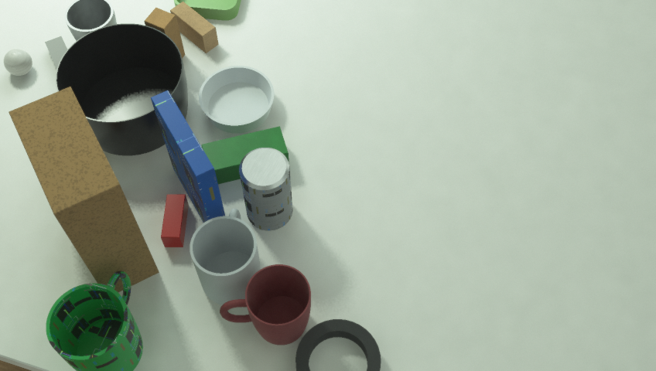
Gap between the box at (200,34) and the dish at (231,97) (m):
0.066
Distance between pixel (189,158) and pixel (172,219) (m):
0.152
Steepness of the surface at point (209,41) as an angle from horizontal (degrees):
90
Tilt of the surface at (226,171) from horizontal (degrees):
89
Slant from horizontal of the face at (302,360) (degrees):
0
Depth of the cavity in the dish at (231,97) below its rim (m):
0.028
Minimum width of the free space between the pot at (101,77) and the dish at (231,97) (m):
0.017
